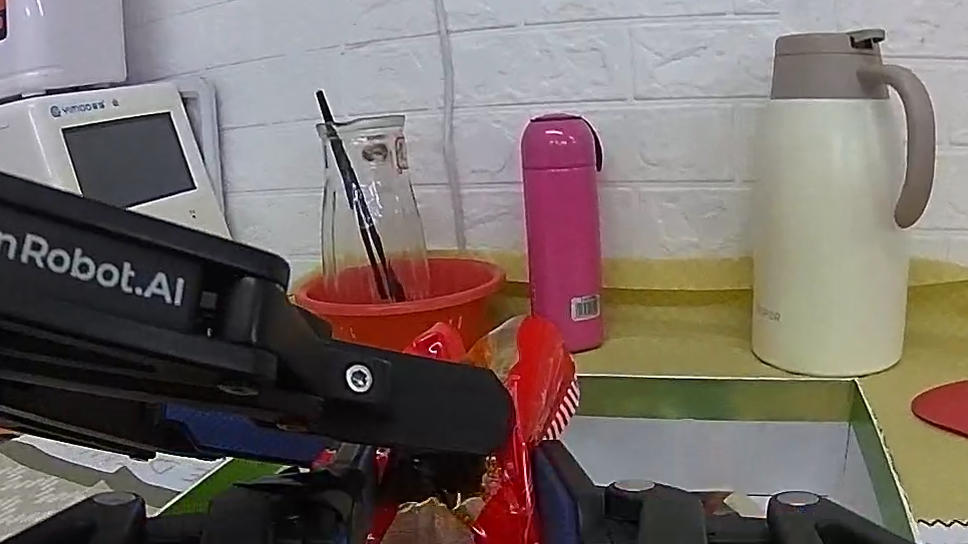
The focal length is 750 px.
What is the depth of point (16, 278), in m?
0.07
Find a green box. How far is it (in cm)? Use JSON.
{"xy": [779, 432], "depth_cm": 35.1}
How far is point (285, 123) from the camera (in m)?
0.81
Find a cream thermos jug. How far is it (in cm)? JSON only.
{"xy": [845, 174], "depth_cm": 49.3}
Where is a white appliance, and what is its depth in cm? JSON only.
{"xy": [21, 11], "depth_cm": 65.4}
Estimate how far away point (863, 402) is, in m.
0.31
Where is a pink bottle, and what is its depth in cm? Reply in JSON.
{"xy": [561, 151], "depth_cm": 61.0}
